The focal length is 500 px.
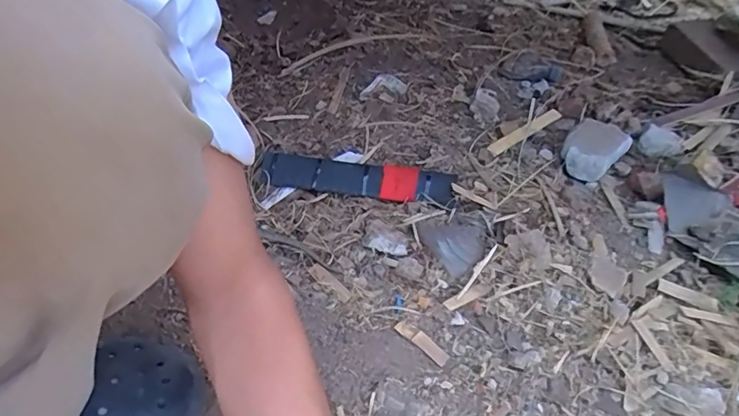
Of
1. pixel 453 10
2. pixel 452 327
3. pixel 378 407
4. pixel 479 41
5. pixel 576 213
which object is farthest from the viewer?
pixel 453 10

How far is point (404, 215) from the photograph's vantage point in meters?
0.696

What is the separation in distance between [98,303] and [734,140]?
974 millimetres

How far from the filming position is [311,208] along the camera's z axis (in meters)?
0.709

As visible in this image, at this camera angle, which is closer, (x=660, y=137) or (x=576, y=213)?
(x=576, y=213)

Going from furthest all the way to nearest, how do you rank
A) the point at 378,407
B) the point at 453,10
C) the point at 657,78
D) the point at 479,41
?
1. the point at 453,10
2. the point at 479,41
3. the point at 657,78
4. the point at 378,407

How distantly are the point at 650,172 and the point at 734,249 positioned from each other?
0.522 feet

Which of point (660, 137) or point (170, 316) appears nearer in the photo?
point (170, 316)

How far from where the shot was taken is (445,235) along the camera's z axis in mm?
658

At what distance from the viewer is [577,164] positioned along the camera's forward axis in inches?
30.12

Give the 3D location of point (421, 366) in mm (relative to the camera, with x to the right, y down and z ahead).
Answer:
(58, 175, 550)

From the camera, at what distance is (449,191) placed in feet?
2.304

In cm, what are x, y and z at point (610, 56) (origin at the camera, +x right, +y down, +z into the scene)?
(50.9, -32.0, 104.6)

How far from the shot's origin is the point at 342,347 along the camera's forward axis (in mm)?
566

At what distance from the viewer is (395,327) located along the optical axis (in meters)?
0.581

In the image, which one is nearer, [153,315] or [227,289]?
[227,289]

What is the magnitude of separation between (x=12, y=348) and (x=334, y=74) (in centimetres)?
82.6

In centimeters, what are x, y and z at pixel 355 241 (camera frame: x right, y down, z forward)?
(-1.9, 4.5, 66.0)

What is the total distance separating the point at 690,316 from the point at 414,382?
1.120 feet

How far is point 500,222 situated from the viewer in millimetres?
652

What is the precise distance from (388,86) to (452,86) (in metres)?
0.126

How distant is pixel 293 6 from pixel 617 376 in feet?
3.475

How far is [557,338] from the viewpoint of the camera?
0.570 meters
